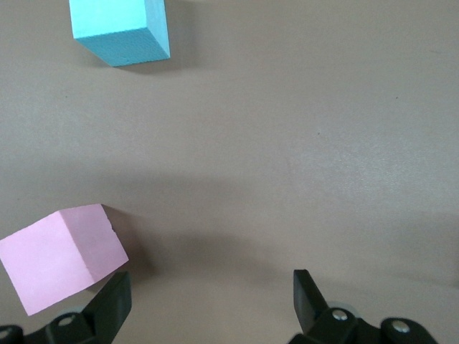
In camera terms, does the TCP go up or down to point at the light blue cube?
Up
How big is the sideways gap from the hand to the light blue cube, and which way in cm?
7.0 cm to the left
gripper has to go right for the pink block? (yes/no)
No
Along the approach axis only, how far from the fingertips to the pink block in cm?
Around 4.3 cm
